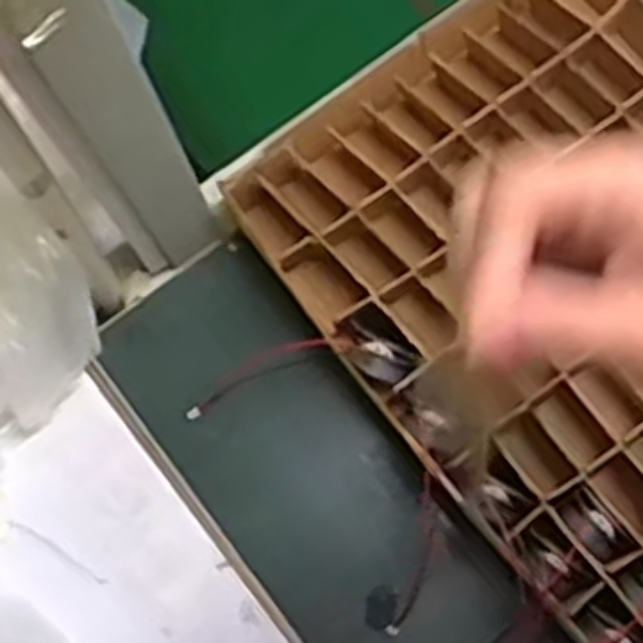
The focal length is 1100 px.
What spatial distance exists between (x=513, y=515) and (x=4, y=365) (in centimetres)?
30.8

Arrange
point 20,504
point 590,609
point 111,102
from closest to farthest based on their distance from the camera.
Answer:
point 111,102
point 590,609
point 20,504

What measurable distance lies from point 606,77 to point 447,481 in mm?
287

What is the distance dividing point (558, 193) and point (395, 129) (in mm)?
410

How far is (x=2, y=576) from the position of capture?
682 millimetres

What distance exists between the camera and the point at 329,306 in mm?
692

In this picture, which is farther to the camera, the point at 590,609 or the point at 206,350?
the point at 206,350

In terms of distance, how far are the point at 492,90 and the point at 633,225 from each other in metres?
0.430

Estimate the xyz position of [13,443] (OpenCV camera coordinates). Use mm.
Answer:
(-196, 78, 722)

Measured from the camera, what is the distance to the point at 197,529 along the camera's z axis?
0.701 meters

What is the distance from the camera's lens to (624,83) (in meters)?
0.721

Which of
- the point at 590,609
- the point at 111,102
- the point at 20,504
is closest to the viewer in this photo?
the point at 111,102

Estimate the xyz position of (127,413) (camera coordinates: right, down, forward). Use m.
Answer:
(-0.126, 0.060, 0.731)

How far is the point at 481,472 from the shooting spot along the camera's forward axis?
0.659m

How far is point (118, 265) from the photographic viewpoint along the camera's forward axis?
74.6 centimetres

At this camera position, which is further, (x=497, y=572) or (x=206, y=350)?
(x=206, y=350)

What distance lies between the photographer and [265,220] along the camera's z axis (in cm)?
70.6

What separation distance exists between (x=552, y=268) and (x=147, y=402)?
45.6 cm

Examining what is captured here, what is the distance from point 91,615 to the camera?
68.2 centimetres

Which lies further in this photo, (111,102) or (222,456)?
(222,456)

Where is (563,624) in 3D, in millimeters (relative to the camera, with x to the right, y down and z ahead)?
(142, 177, 639)

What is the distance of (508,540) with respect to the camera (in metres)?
0.650

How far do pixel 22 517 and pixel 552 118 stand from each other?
1.397 ft
